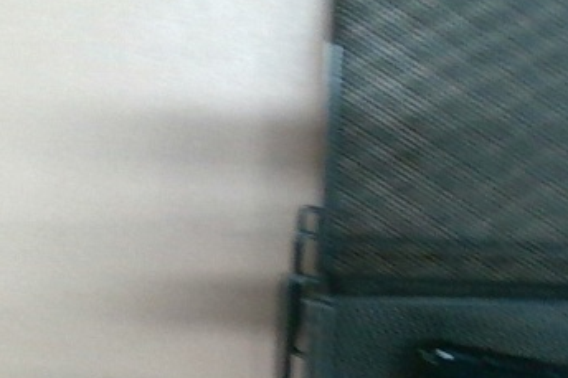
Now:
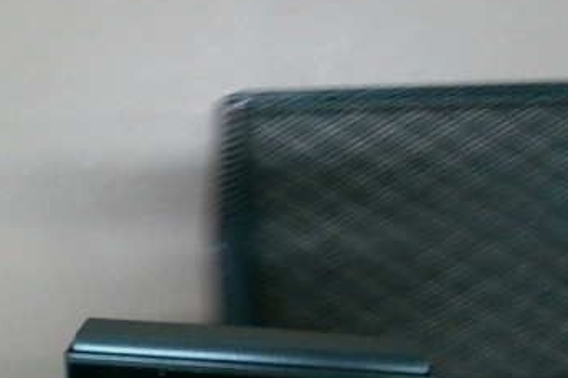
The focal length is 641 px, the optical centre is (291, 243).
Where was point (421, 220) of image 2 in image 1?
[493, 82]
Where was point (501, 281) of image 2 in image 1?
[560, 148]
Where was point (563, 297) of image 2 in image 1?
out of view
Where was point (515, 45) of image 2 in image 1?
out of view
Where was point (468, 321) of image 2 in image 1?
[524, 183]
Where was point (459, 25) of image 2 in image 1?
out of view
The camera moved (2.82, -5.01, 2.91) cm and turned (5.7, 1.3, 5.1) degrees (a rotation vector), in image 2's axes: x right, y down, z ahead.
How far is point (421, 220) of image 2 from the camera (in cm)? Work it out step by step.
In image 1: (493, 82)
Lens distortion: small
With the camera's turn undone = (493, 82) rotated by (-5.7, -1.3, -5.1) degrees = (461, 133)
Disparity in y = 133 - 220 = -87 px
Pixels from centre = 133 - 243 = -110 px
Depth = (focal length * move down - pixels from centre * move ahead) / disparity = (641 * (-5.01) - (-110) * 2.91) / (-87) = (-3211.41 - (-320.1)) / (-87) = -2891.31 / (-87) = 33.2 cm
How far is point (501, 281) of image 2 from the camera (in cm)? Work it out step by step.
In image 1: (560, 148)
Lens distortion: small
With the camera's turn undone = (560, 148) rotated by (-5.7, -1.3, -5.1) degrees = (534, 191)
Disparity in y = 191 - 281 = -90 px
Pixels from centre = 191 - 243 = -52 px
Depth = (focal length * move down - pixels from centre * move ahead) / disparity = (641 * (-5.01) - (-52) * 2.91) / (-90) = (-3211.41 - (-151.32)) / (-90) = -3060.09 / (-90) = 34.0 cm
